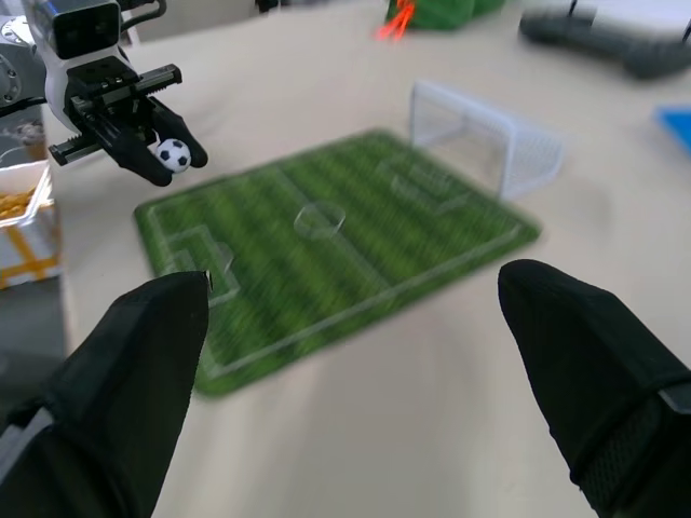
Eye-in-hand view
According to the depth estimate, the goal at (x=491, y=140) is 38.0 cm from the camera.
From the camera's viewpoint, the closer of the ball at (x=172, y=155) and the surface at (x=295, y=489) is the surface at (x=295, y=489).
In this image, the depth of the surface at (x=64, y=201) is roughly 35.0 cm.
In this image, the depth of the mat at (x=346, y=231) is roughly 29.2 cm.
